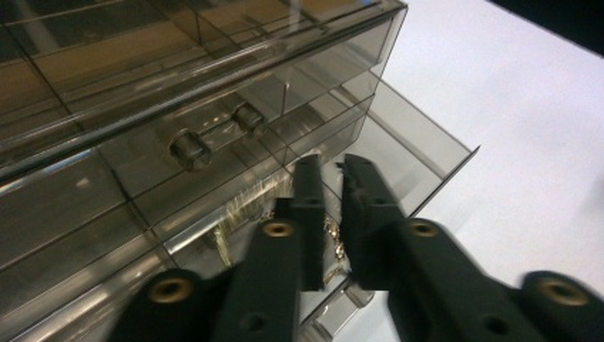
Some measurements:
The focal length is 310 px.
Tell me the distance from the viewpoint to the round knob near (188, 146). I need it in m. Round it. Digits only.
0.10

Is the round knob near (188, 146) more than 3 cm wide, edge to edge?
no

